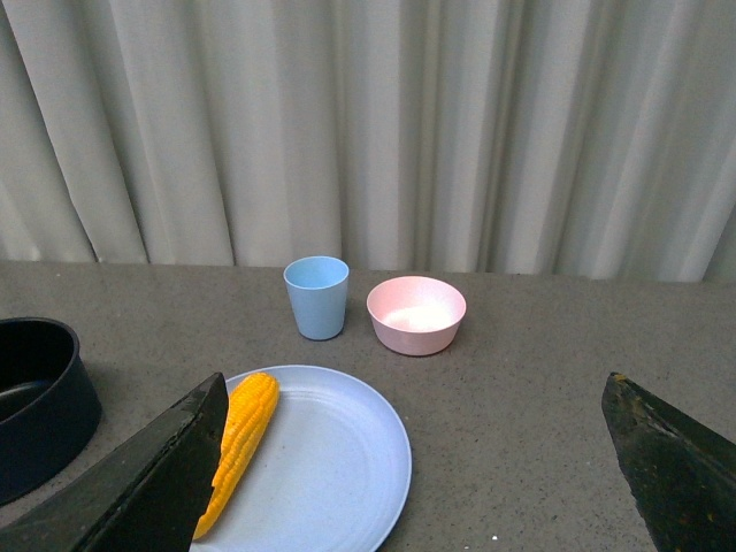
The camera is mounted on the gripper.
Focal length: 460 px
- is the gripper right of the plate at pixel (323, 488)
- yes
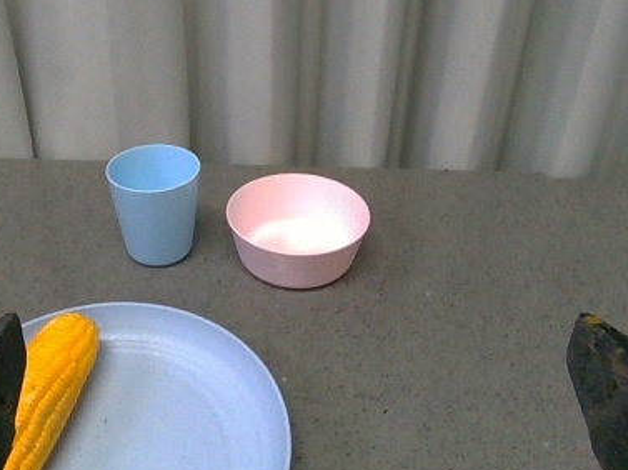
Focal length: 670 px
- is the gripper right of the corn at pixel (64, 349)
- yes
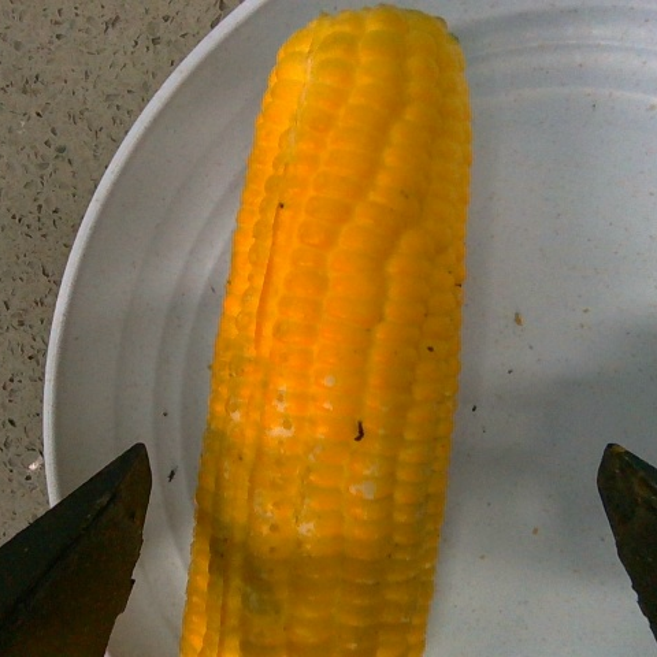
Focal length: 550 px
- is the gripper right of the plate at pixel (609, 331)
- no
